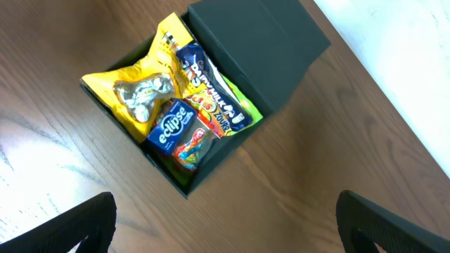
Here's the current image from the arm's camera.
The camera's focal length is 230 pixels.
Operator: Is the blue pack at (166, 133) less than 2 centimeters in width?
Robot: no
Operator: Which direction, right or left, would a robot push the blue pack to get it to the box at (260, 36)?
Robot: right
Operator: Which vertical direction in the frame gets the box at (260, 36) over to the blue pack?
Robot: down
